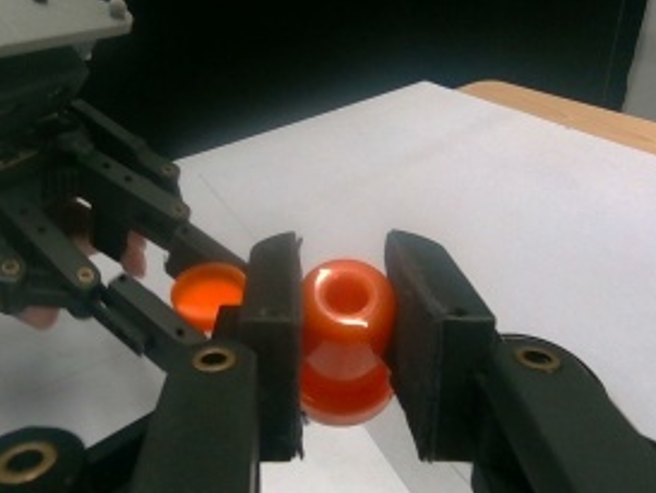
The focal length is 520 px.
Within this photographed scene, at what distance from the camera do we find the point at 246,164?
18.94 inches

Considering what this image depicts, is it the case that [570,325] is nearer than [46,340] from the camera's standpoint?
Yes

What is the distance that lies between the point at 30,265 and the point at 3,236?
0.015 meters

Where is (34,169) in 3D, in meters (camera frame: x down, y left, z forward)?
(-0.028, 0.105, 0.181)

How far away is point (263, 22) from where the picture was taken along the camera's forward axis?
2.337 ft

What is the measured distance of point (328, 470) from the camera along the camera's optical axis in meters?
0.220

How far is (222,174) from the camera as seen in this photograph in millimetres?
471

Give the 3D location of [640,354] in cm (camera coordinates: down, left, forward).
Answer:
(5.1, -14.7, 25.4)

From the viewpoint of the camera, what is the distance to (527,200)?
37.9cm

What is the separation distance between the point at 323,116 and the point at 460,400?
510 mm

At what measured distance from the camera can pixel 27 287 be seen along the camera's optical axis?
0.526 ft

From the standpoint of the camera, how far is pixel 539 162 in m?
0.423

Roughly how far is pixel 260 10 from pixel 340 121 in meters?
0.268

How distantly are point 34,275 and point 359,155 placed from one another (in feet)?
1.134

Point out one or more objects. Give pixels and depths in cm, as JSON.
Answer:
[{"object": "cap", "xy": [203, 292], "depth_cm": 17.4}]

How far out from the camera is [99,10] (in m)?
0.162

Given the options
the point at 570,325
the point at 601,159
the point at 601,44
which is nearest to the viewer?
the point at 570,325

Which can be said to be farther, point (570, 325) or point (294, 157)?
point (294, 157)
